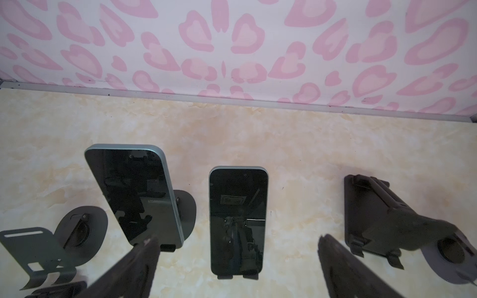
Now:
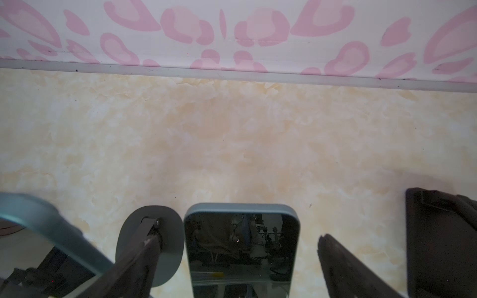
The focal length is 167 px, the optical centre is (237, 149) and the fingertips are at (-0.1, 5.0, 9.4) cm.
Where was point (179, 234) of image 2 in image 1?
[193, 208]
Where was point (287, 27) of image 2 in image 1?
[265, 73]
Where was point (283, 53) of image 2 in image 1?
[264, 88]
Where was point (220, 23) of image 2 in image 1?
[221, 68]
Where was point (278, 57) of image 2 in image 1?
[260, 90]
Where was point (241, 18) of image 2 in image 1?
[236, 66]
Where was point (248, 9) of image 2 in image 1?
[240, 61]
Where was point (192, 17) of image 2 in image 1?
[203, 64]
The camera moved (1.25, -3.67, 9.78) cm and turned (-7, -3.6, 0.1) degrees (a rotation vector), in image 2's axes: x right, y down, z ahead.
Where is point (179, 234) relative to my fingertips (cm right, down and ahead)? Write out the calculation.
In image 1: (193, 208)
Lens distortion: small
Without the rotation = (193, 208) rotated by (7, 3.6, -0.1) degrees = (205, 185)
Parallax in y = 185 - 234 = -49 px
Pixels from centre = 185 - 149 = 36 px
Depth = (focal length * move down - pixels from centre * move ahead) / parallax = (167 * (-3.67) - 36 * 9.78) / (-49) = (-612.89 - 352.08) / (-49) = -964.97 / (-49) = 19.7 cm
Right of the camera ~ -6.7 cm
Down from the camera ~ 9.4 cm
From the fingertips = (right, down, depth) - fingertips = (-6.7, 9.4, 19.7) - (-0.1, 5.0, 9.4) = (-6.6, 4.4, 10.3) cm
Between the fingers? no
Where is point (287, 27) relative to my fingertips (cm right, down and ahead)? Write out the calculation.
In image 1: (265, 73)
Lens distortion: small
Without the rotation = (265, 73) rotated by (7, 3.6, -0.1) degrees = (278, 45)
Parallax in y = 45 - 27 = 18 px
Pixels from centre = 45 - 149 = -104 px
Depth = (focal length * move down - pixels from centre * move ahead) / parallax = (167 * (-3.67) - (-104) * 9.78) / 18 = (-612.89 - (-1017.12)) / 18 = 404.23 / 18 = 22.5 cm
Right of the camera ~ 6.8 cm
Down from the camera ~ -15.4 cm
From the fingertips = (right, down, depth) - fingertips = (6.8, -15.4, 22.5) - (-0.1, 5.0, 9.4) = (6.9, -20.4, 13.1) cm
Between the fingers? no
